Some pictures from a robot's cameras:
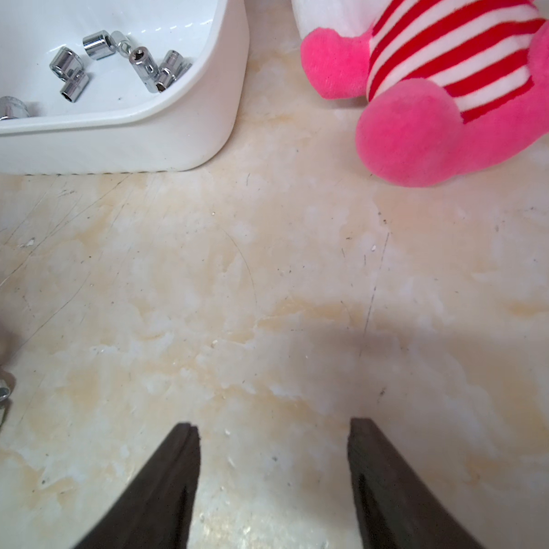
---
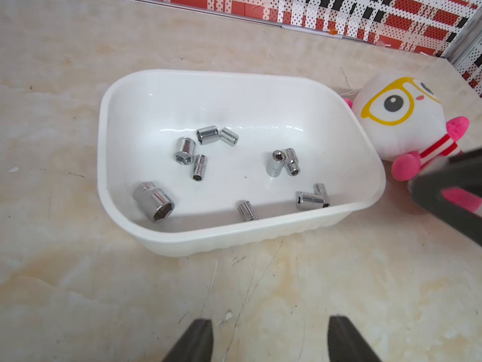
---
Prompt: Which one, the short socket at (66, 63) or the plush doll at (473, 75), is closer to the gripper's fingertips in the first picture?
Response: plush doll

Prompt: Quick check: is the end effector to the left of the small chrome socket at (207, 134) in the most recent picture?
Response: no

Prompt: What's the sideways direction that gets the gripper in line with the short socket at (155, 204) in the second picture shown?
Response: left

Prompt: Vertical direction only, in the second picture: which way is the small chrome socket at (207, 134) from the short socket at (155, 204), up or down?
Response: up

